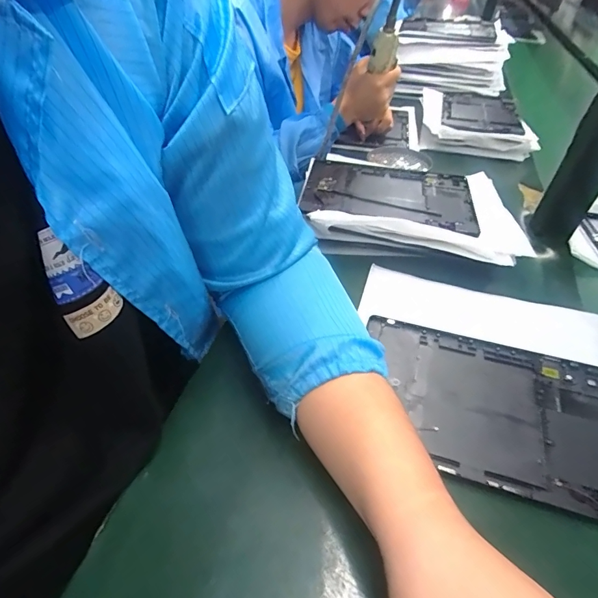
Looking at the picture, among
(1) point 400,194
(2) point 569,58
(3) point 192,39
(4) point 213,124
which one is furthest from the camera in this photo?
(2) point 569,58

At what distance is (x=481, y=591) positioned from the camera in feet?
0.654

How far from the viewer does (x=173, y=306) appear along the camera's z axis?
311mm

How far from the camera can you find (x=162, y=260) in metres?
0.270

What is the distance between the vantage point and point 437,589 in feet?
0.657

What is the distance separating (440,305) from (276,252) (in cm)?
27.2

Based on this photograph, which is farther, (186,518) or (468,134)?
(468,134)

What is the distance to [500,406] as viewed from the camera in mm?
368

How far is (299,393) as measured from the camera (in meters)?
0.309

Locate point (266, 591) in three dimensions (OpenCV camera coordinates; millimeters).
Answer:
(-22, 196, 267)

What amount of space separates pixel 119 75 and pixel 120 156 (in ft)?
0.129

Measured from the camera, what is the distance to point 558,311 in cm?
45.6

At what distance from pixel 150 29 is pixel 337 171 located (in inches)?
16.60

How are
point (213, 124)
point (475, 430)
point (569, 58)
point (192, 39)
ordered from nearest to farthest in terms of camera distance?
1. point (192, 39)
2. point (213, 124)
3. point (475, 430)
4. point (569, 58)

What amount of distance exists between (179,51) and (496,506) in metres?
0.384

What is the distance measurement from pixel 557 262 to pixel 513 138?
341mm

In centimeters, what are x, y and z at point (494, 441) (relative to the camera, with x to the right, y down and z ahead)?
(16.8, 12.2, 34.3)

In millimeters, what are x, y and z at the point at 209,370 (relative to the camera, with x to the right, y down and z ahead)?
(-89, 72, 398)

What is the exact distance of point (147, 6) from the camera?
213 millimetres

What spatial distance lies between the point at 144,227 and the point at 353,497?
0.732 ft

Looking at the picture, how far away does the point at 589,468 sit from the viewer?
0.322 metres

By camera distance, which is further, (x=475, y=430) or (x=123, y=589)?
(x=475, y=430)

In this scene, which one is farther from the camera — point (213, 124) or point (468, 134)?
point (468, 134)
